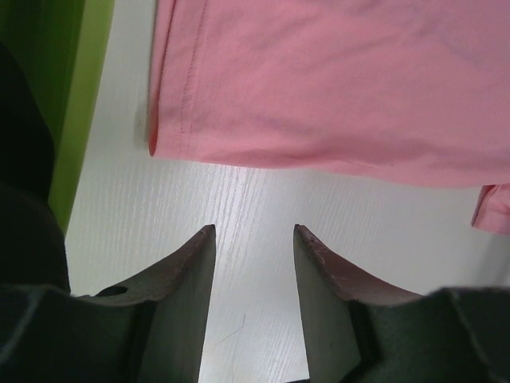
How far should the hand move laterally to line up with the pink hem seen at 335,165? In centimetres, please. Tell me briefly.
6.7 cm to the right, roughly.
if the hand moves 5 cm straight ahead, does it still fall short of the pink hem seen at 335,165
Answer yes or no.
yes
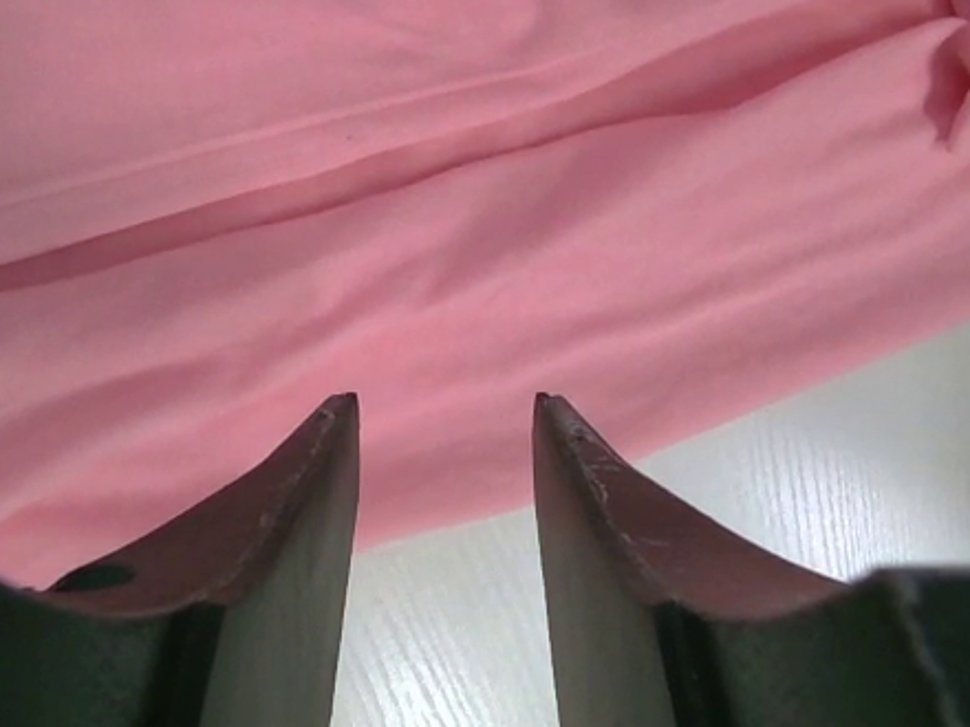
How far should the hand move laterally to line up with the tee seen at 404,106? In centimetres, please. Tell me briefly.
1.0 cm to the left, roughly.
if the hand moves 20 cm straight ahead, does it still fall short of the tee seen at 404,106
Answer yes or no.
no
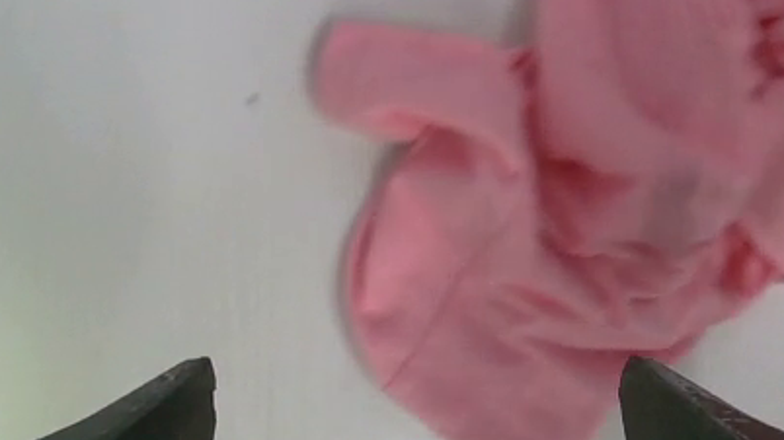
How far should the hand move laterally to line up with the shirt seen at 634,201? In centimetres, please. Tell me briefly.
10.3 cm to the right, roughly.
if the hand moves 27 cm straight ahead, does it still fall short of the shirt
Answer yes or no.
no
